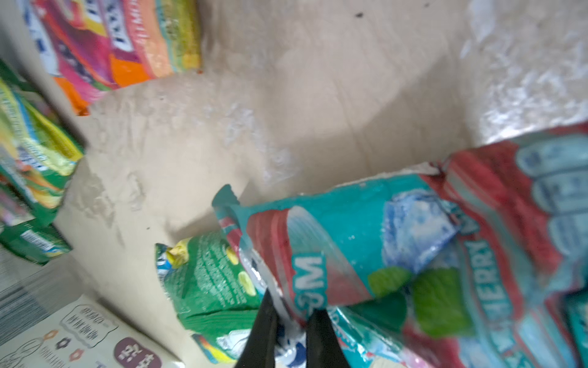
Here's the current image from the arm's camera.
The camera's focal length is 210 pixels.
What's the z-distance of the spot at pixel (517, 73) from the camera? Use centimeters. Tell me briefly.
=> 8.1 centimetres or so.
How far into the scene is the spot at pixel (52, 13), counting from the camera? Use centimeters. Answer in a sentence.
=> I'd say 11.8 centimetres.
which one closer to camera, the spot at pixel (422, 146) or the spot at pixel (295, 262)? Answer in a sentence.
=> The spot at pixel (295, 262) is nearer the lens.
